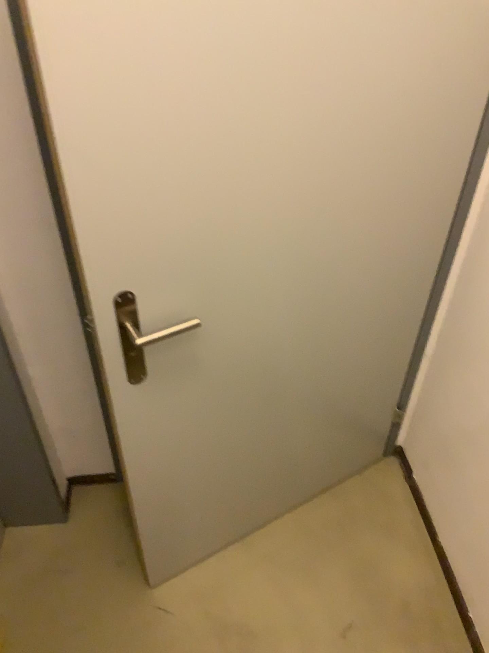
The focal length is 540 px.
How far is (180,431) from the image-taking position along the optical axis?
1280 mm

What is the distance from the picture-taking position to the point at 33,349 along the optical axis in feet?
4.86

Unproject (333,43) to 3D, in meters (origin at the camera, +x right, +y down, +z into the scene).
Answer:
(0.15, -0.46, 0.90)

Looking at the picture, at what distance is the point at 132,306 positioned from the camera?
99 cm

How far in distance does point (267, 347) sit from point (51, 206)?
59 cm

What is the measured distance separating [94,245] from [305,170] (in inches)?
16.6

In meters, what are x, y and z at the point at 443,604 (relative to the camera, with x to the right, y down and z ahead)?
(0.59, 0.84, 1.60)

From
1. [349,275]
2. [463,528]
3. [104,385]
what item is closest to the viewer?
[104,385]

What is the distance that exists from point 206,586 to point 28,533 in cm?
61

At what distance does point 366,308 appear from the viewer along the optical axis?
4.62 ft

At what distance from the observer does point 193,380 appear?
47.3 inches

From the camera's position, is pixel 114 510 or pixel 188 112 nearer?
pixel 188 112

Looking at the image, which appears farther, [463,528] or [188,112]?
[463,528]

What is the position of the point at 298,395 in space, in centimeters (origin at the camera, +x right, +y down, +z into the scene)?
(15, 20, 146)

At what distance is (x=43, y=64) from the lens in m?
0.70

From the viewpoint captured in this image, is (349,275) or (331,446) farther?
(331,446)

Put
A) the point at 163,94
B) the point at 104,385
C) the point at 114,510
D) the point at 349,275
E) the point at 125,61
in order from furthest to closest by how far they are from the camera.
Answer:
the point at 114,510, the point at 349,275, the point at 104,385, the point at 163,94, the point at 125,61

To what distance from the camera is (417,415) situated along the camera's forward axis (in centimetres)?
180

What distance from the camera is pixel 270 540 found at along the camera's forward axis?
1756mm

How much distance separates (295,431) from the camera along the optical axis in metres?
1.56

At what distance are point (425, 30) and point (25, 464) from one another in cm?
150

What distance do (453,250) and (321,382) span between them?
1.62 ft

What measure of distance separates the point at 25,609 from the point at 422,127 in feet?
5.41
